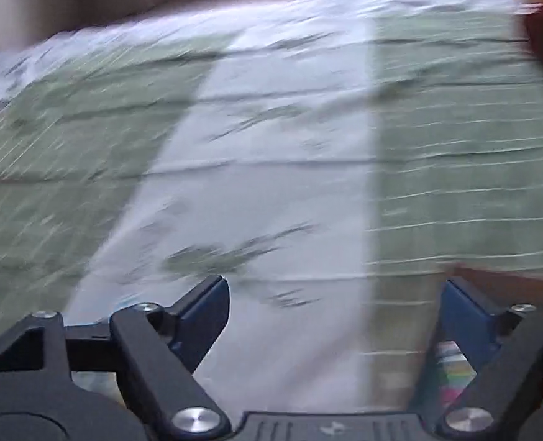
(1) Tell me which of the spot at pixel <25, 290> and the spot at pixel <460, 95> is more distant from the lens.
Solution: spot at pixel <460, 95>
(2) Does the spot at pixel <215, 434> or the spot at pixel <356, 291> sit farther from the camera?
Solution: spot at pixel <356, 291>
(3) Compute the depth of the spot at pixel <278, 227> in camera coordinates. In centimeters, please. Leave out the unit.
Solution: 48.4
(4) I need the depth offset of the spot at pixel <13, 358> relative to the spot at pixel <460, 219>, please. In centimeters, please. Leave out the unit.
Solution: -35.8
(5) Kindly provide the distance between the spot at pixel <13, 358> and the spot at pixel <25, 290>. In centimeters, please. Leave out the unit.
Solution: 47.6
